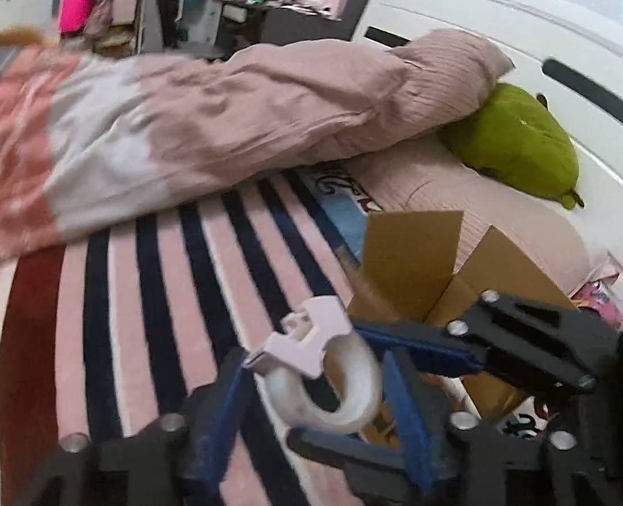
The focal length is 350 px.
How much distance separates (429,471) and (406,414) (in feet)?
0.075

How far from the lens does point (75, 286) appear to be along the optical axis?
1.113 ft

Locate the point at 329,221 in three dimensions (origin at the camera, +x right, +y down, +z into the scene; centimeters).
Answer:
(2.9, -5.0, 55.5)

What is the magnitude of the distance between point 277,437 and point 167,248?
27.8cm

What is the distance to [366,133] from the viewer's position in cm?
58.0

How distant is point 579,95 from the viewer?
0.580 metres

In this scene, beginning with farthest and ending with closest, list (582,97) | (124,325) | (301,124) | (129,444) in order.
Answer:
(582,97) → (301,124) → (124,325) → (129,444)

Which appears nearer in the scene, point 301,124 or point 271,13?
point 301,124

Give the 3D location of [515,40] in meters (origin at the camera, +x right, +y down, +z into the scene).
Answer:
(0.558, -0.595, 0.700)

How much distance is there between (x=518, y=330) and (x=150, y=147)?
461 millimetres

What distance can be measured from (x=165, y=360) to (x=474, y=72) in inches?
26.94

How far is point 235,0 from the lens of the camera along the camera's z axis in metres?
1.563

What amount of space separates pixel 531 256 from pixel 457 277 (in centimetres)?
20.0

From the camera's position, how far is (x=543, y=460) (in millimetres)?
62

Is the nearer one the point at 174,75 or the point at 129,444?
the point at 129,444

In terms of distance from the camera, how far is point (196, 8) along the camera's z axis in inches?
79.67

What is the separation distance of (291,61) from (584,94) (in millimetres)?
684

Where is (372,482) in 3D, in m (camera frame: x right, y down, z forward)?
(0.017, 0.065, 0.081)

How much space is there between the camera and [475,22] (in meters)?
0.799

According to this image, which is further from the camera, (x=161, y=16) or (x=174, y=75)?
(x=161, y=16)

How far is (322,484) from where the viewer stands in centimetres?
25.1

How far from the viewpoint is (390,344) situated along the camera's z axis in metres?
0.125

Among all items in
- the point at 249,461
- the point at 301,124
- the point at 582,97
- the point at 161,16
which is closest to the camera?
the point at 249,461
